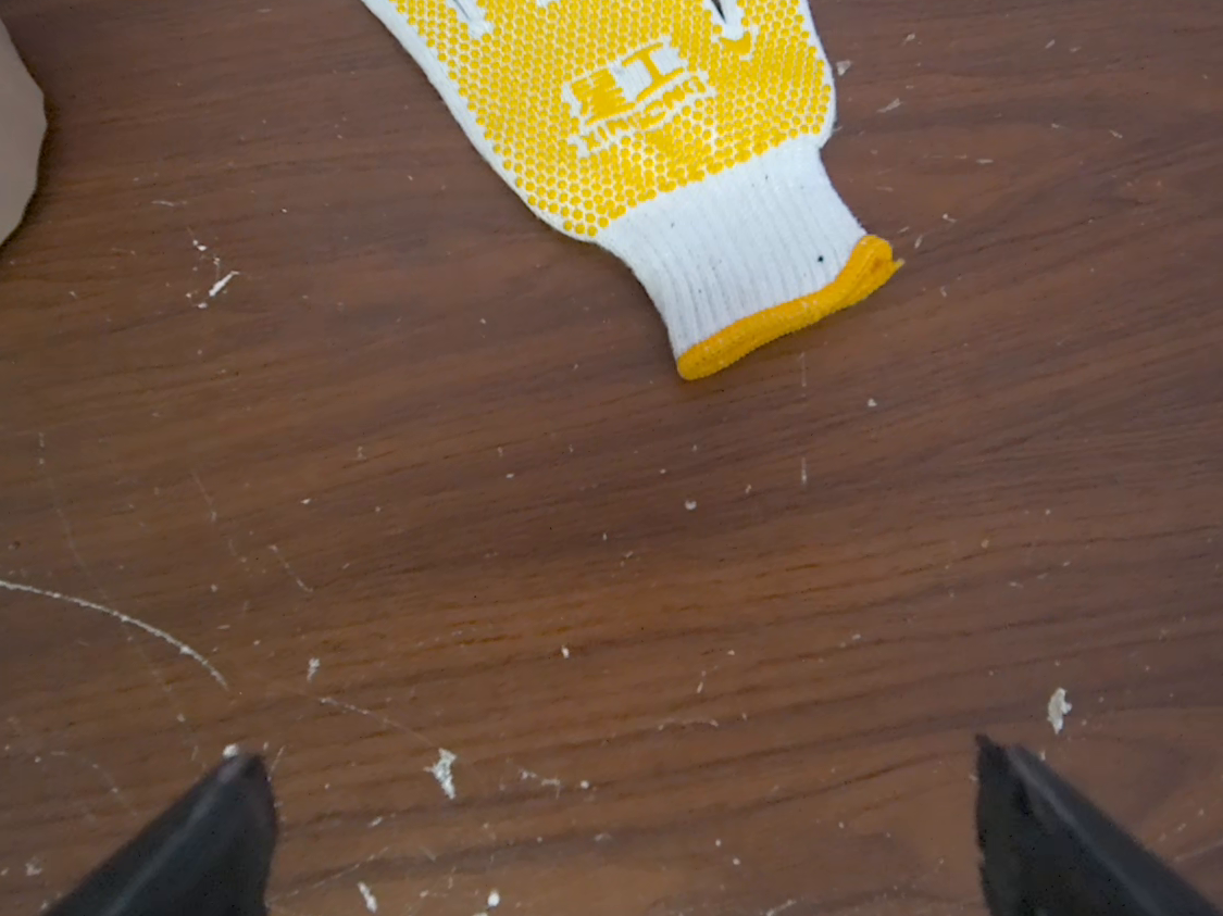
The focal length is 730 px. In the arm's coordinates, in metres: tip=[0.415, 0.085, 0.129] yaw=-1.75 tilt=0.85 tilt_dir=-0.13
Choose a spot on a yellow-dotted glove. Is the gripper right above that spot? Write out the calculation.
Yellow-dotted glove: pixel (644, 102)
Where the gripper would land: (627, 746)
Error right in the image ≈ 0.008 m
Error up in the image ≈ 0.185 m
Image right, in the arm's axes = (cos(yaw), sin(yaw)) = (cos(-1.75), sin(-1.75)) = (-0.178, -0.984)
Image up, in the arm's axes = (-sin(yaw), cos(yaw)) = (0.984, -0.178)
Move = error right * image right + error up * image up = 0.008 * (-0.178, -0.984) + 0.185 * (0.984, -0.178) = (0.181, -0.041) m
Target = tip + move = (0.415, 0.085) + (0.181, -0.041) = (0.596, 0.044) m
Length of the move = sqrt(0.181^2 + (-0.041)^2) = 0.186 m
Lined up (within 0.02 m)? 0.186 >= 0.02, so no
